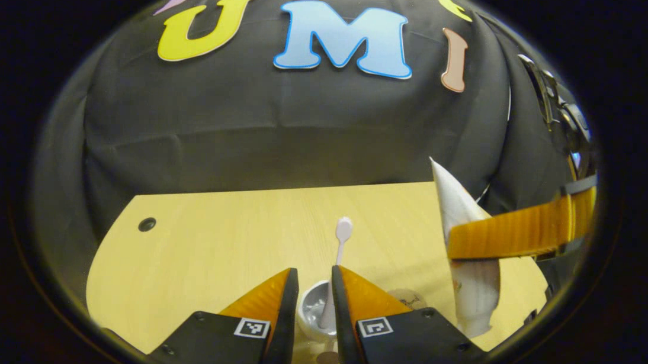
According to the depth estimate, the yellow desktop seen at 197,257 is 25 centimeters from the camera.
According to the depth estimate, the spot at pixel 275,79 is 39 centimeters from the camera.
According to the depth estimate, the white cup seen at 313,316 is 13 centimeters from the camera.
